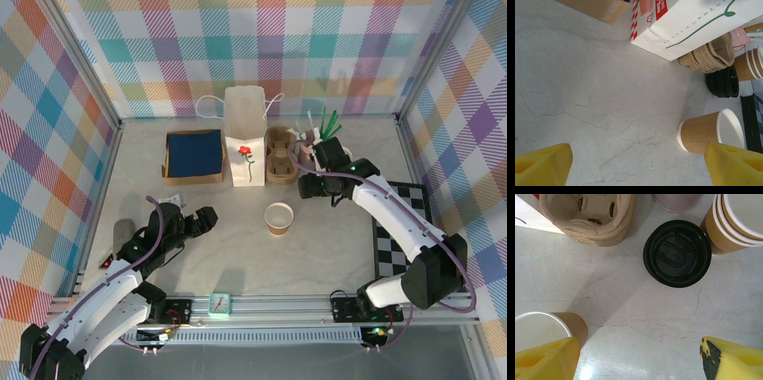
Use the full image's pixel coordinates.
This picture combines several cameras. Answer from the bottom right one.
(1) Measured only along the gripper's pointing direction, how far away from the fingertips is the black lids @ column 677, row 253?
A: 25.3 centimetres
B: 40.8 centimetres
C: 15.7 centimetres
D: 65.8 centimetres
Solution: C
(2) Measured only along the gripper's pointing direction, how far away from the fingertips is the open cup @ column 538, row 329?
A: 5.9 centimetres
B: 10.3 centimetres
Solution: B
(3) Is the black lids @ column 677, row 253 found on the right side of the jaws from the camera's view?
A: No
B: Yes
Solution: B
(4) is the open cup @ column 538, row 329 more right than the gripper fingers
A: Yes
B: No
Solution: B
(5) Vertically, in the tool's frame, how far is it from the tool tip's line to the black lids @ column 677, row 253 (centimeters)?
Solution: 1.9 centimetres up
